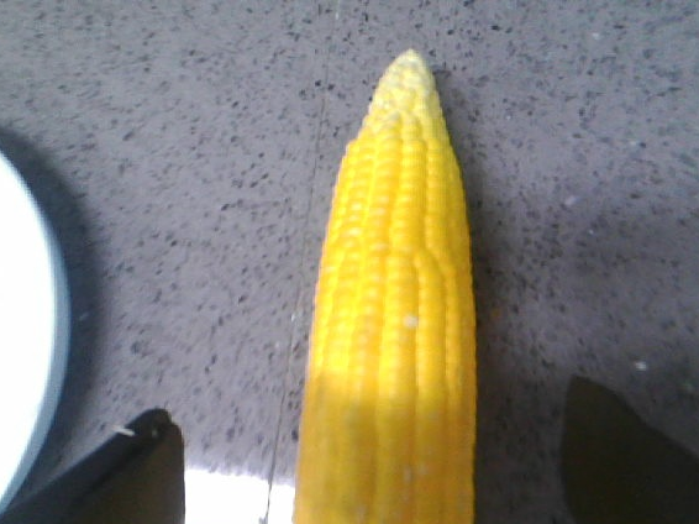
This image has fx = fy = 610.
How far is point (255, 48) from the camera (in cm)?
23.6
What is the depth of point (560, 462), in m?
0.186
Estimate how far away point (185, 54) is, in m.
0.241
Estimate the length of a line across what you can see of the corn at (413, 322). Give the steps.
Physical size ≈ 4.4 cm
Edge pixels: (314, 321), (473, 324)
Size in pixels = √((473 − 314)² + (324 − 321)²) = 159 px
